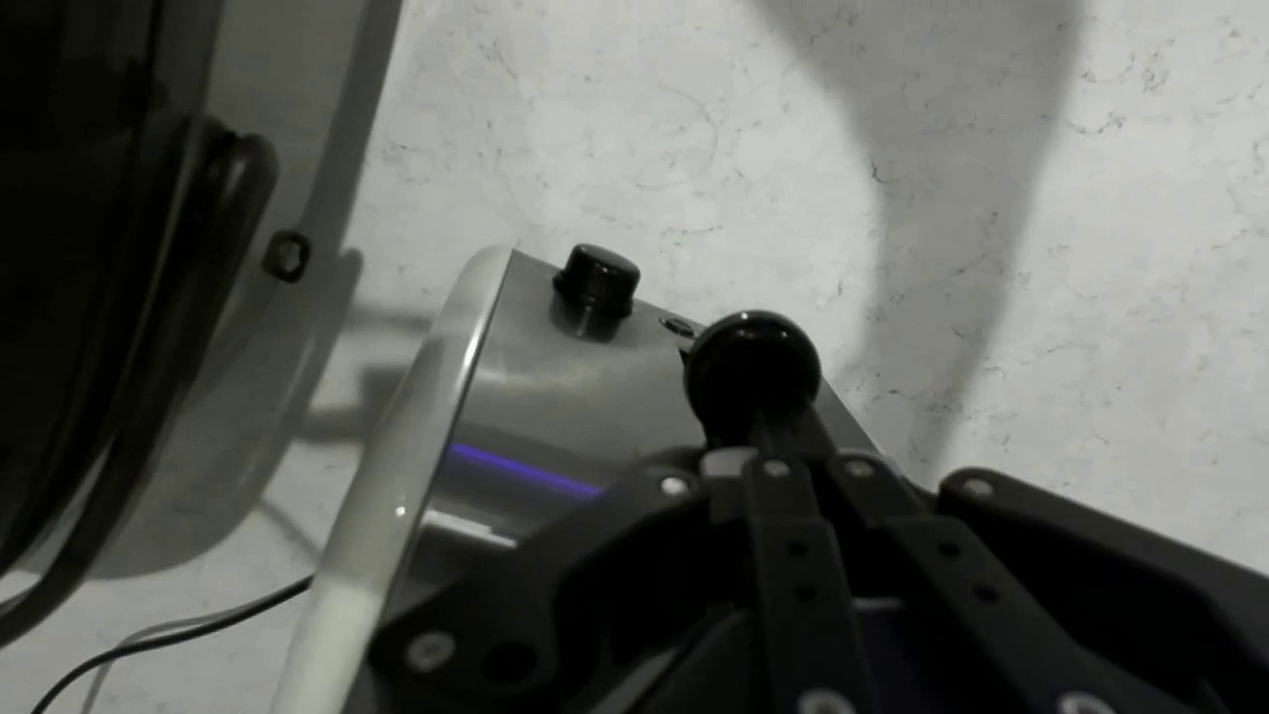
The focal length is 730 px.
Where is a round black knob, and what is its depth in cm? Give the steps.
Pixel: (597, 281)
Opposite edges: (565, 266), (633, 292)
Apparent size = √((633 - 565)² + (292 - 266)²) = 73 px
Physical size ≈ 2.4 cm
Distance = focal length × physical size / apparent size = 730 × 2.4 / 73 = 24.0 cm
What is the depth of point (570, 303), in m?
0.234
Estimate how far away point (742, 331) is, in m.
0.163
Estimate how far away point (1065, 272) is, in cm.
31.4
